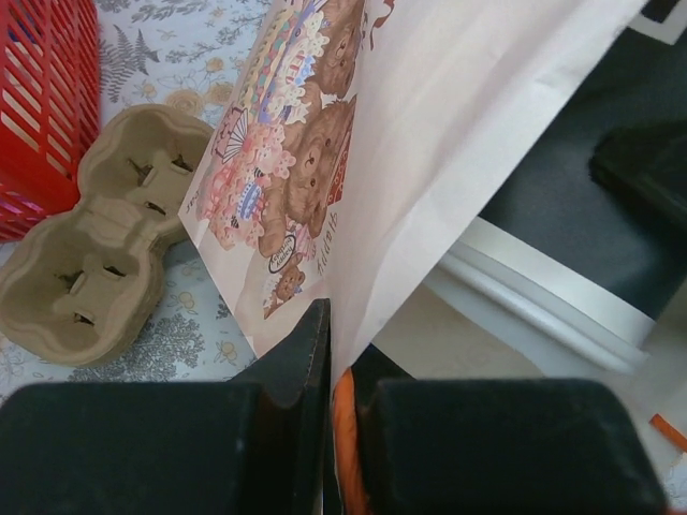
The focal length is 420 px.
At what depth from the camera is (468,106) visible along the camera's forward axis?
9.7 centimetres

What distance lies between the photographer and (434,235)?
0.299 ft

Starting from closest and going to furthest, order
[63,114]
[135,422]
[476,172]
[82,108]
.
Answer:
[135,422] < [476,172] < [63,114] < [82,108]

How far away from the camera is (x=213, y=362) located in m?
0.36

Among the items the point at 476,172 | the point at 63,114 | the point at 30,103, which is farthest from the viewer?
the point at 63,114

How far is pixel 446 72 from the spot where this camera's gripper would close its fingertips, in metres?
0.08

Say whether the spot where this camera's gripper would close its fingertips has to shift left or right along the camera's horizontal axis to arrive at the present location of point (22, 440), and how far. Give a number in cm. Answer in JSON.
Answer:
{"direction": "left", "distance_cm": 2.2}

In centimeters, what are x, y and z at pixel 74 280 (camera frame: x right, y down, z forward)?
(-21.7, 1.6, 34.7)

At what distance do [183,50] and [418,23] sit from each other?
0.42 m

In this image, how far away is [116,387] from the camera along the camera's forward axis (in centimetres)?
3.3

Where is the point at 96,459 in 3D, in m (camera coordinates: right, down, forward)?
(-0.017, 0.014, 0.030)

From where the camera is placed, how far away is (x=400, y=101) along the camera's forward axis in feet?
0.36

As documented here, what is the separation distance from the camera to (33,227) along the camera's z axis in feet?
1.04

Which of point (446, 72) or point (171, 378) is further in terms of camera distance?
point (171, 378)

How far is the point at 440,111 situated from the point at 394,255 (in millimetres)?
38

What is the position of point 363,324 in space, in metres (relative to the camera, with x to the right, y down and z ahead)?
(0.006, 0.014, 0.094)

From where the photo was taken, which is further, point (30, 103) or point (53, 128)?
point (53, 128)

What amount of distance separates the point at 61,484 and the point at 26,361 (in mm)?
411

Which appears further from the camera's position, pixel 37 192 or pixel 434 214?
pixel 37 192

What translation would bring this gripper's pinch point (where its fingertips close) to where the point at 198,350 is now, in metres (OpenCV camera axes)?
(-0.117, 0.059, 0.212)

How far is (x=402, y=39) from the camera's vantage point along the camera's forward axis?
0.373 ft

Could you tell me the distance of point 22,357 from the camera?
35.4 cm

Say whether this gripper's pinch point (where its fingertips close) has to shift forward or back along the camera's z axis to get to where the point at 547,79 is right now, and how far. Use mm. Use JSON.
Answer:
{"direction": "back", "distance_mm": 64}

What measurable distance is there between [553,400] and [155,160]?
0.40 meters

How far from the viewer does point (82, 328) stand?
1.069ft

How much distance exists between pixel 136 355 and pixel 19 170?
171 mm

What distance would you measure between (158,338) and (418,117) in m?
0.33
